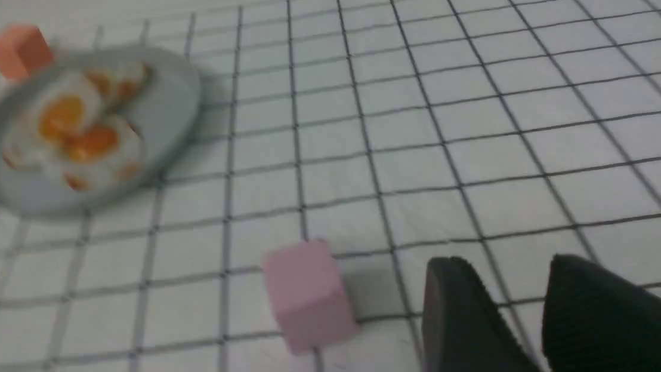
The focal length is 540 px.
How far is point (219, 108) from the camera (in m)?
0.427
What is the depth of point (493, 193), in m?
0.315
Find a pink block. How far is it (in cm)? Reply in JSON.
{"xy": [309, 294], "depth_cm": 24.3}
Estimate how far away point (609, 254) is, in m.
0.271
